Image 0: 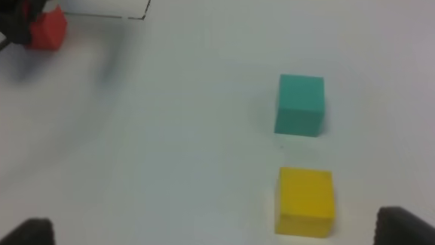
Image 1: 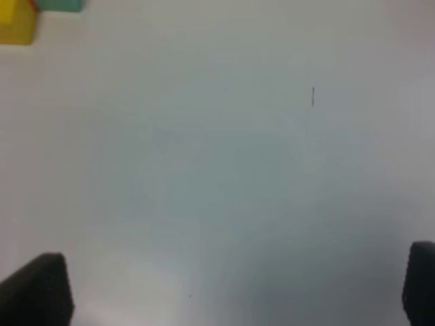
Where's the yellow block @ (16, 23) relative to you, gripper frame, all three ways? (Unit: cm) left: 17.8 cm / up: 4.4 cm / forward: 30.9 cm
